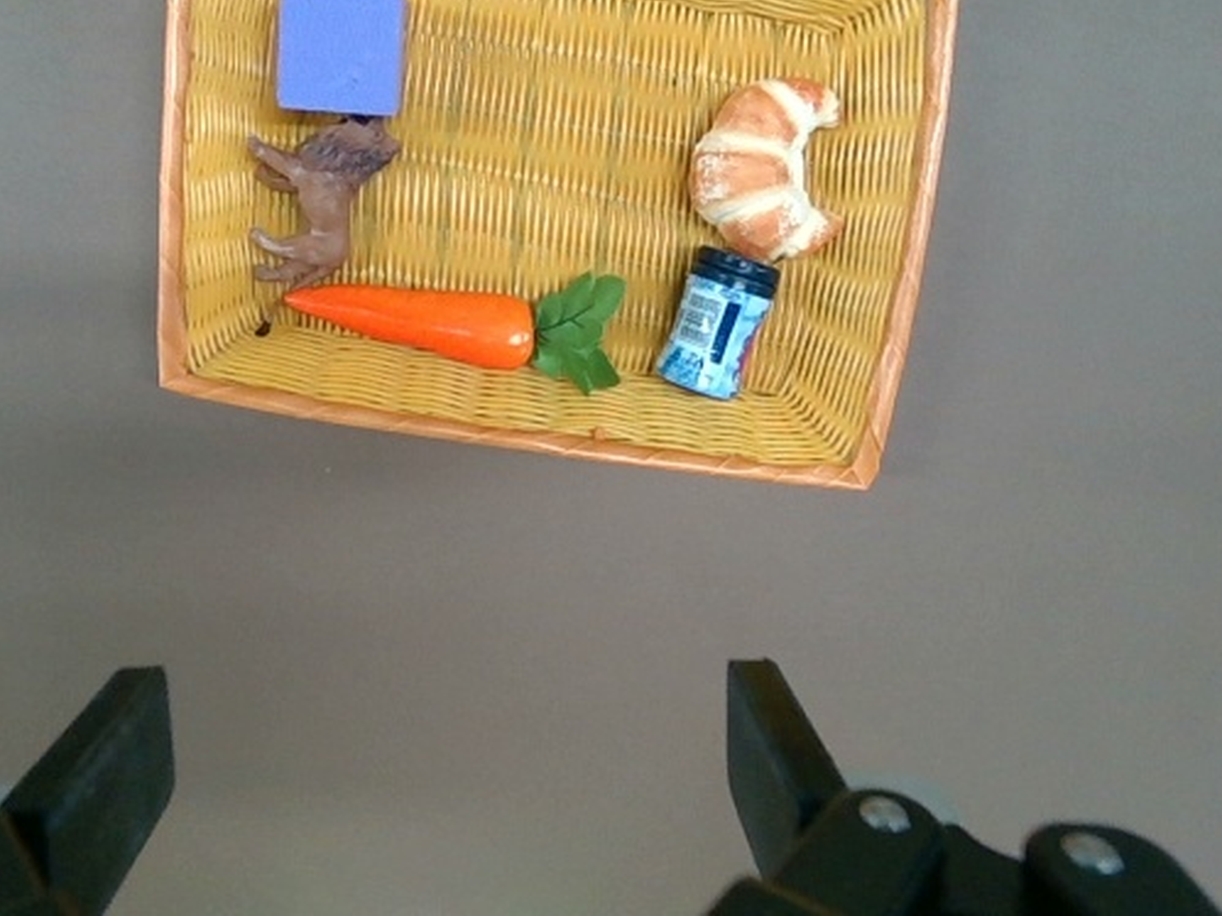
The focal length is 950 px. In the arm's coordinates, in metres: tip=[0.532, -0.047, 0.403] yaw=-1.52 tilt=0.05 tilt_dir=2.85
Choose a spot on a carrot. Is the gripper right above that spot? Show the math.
Carrot: at (491, 329)
Going straight down, the gripper lands at: (499, 332)
Error right in the image ≈ -0.005 m
Error up in the image ≈ 0.002 m
Image right, in the arm's axes = (cos(yaw), sin(yaw)) = (cos(-1.52), sin(-1.52)) = (0.051, -0.999)
Image up, in the arm's axes = (-sin(yaw), cos(yaw)) = (0.999, 0.051)
Move = error right × image right + error up × image up = -0.005 × (0.051, -0.999) + 0.002 × (0.999, 0.051) = (0.002, 0.005) m
Target = tip + move = (0.532, -0.047) + (0.002, 0.005) = (0.534, -0.042) m
Length of the move = √(0.002² + 0.005²) = 0.005 m
Lined up (within 0.02 m)? 0.005 < 0.02, so yes
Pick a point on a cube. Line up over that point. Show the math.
Cube: at (344, 33)
Going straight down, the gripper lands at: (499, 332)
Error right in the image ≈ -0.074 m
Error up in the image ≈ 0.156 m
Image right, in the arm's axes = (cos(yaw), sin(yaw)) = (cos(-1.52), sin(-1.52)) = (0.051, -0.999)
Image up, in the arm's axes = (-sin(yaw), cos(yaw)) = (0.999, 0.051)
Move = error right × image right + error up × image up = -0.074 × (0.051, -0.999) + 0.156 × (0.999, 0.051) = (0.152, 0.082) m
Target = tip + move = (0.532, -0.047) + (0.152, 0.082) = (0.684, 0.035) m
Length of the move = √(0.152² + 0.082²) = 0.173 m
Lined up before moving (within 0.02 m)? 0.173 ≥ 0.02, so no
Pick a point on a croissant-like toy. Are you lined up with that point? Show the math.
Croissant-like toy: at (745, 180)
Going straight down, the gripper lands at: (499, 332)
Error right in the image ≈ 0.130 m
Error up in the image ≈ 0.083 m
Image right, in the arm's axes = (cos(yaw), sin(yaw)) = (cos(-1.52), sin(-1.52)) = (0.051, -0.999)
Image up, in the arm's axes = (-sin(yaw), cos(yaw)) = (0.999, 0.051)
Move = error right × image right + error up × image up = 0.130 × (0.051, -0.999) + 0.083 × (0.999, 0.051) = (0.090, -0.126) m
Target = tip + move = (0.532, -0.047) + (0.090, -0.126) = (0.622, -0.173) m
Length of the move = √(0.090² + (-0.126)²) = 0.155 m
Lined up (within 0.02 m)? 0.155 ≥ 0.02, so no
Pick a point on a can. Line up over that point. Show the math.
Can: at (730, 290)
Going straight down, the gripper lands at: (499, 332)
Error right in the image ≈ 0.124 m
Error up in the image ≈ 0.025 m
Image right, in the arm's axes = (cos(yaw), sin(yaw)) = (cos(-1.52), sin(-1.52)) = (0.051, -0.999)
Image up, in the arm's axes = (-sin(yaw), cos(yaw)) = (0.999, 0.051)
Move = error right × image right + error up × image up = 0.124 × (0.051, -0.999) + 0.025 × (0.999, 0.051) = (0.031, -0.123) m
Target = tip + move = (0.532, -0.047) + (0.031, -0.123) = (0.563, -0.170) m
Length of the move = √(0.031² + (-0.123)²) = 0.127 m
Lined up before moving (within 0.02 m)? 0.127 ≥ 0.02, so no
